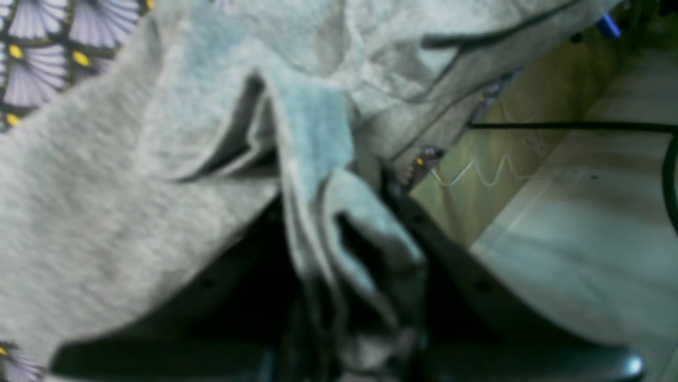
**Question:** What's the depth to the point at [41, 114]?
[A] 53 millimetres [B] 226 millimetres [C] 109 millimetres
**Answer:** [C] 109 millimetres

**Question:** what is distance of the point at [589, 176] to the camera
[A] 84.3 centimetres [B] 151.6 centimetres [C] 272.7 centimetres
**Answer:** [B] 151.6 centimetres

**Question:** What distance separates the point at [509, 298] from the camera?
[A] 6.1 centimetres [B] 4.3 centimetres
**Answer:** [A] 6.1 centimetres

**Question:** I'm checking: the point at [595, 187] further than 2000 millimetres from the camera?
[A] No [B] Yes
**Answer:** [A] No

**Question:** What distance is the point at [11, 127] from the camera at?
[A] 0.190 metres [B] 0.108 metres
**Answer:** [B] 0.108 metres

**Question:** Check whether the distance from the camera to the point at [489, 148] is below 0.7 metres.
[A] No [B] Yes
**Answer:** [A] No

